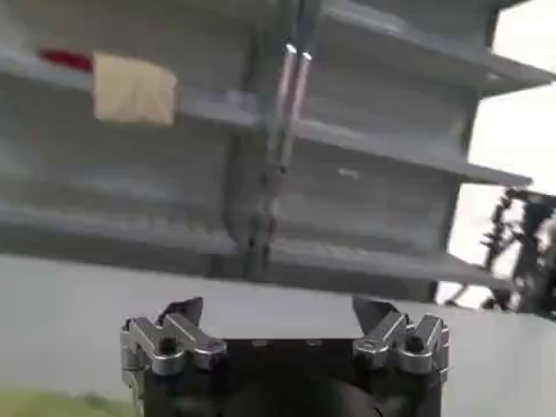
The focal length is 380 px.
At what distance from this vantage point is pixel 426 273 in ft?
4.137

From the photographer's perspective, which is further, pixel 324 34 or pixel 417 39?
pixel 324 34

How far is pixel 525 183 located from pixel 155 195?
1.297m

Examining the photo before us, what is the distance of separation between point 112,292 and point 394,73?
55.73 inches

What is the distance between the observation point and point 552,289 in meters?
1.482

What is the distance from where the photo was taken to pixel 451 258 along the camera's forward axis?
1511 mm

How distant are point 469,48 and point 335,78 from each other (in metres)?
0.466

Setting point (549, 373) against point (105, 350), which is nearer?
point (105, 350)

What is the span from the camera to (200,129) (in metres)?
1.341

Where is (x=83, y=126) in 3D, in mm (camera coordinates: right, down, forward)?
(-662, -279, 1230)

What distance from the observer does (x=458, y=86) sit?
156.8 cm

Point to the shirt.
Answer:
[18,405]

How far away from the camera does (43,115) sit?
3.904 feet

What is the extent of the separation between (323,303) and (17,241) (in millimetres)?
1144

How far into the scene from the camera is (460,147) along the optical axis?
1667 millimetres

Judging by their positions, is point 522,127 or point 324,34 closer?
point 324,34

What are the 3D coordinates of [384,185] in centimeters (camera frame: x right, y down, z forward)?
(43.8, -9.6, 157.6)

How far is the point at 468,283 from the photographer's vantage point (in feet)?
4.312
